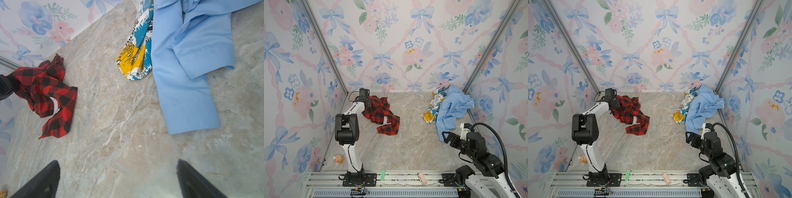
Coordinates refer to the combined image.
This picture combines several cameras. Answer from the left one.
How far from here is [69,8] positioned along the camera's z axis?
1.681ft

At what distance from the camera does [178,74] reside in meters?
0.28

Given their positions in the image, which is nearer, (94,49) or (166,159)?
(166,159)

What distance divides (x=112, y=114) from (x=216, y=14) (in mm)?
315

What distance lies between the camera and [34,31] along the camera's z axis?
56.8 cm

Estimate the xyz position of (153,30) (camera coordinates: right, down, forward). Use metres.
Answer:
(0.050, -0.154, 0.301)

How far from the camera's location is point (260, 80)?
0.24 meters

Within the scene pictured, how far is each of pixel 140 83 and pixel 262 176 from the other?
10.28 inches

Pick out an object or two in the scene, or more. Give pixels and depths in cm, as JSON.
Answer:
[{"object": "printed white cloth", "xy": [138, 49], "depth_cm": 33.2}, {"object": "light blue cloth", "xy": [190, 43], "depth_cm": 27.6}]

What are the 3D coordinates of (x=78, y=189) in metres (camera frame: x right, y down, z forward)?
(-0.147, 0.230, 0.327)

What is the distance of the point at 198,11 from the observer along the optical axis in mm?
266

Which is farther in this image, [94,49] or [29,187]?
[94,49]

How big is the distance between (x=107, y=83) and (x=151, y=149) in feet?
0.75

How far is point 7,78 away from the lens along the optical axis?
1.471ft

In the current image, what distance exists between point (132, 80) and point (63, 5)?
0.47 metres

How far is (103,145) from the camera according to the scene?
333mm

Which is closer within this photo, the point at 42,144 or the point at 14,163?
the point at 42,144

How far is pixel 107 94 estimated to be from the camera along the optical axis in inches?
15.08
